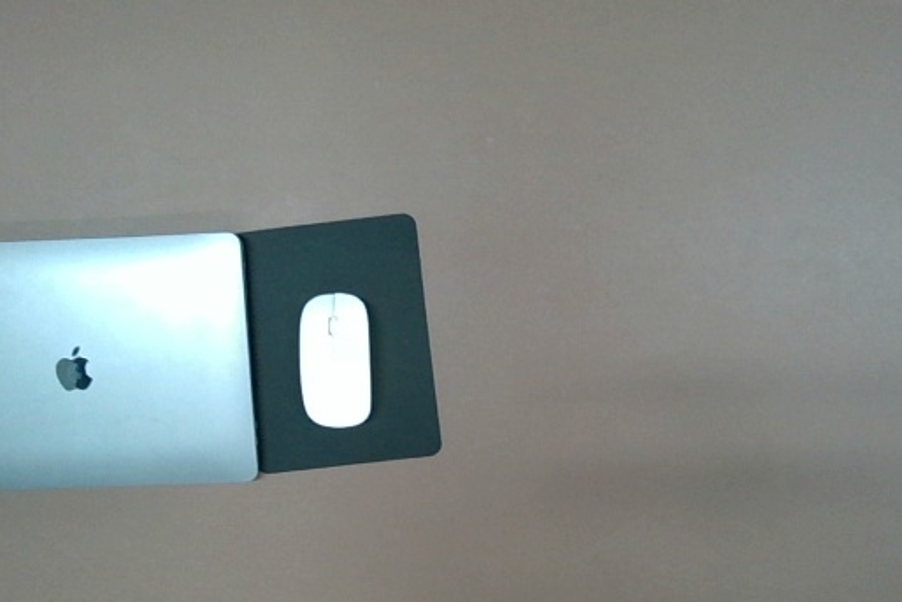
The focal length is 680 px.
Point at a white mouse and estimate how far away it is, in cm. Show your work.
Position in the image: (334, 353)
Opposite edges: (336, 293), (336, 427)
Size in the image = 427 - 293 = 134 px
Actual size: about 11.3 cm
Distance from the camera = focal length * actual size / size in the image = 680 * 11.3 / 134 = 57.3 cm
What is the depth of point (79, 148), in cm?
56.4
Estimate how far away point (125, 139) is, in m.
0.564
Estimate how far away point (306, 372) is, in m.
0.573
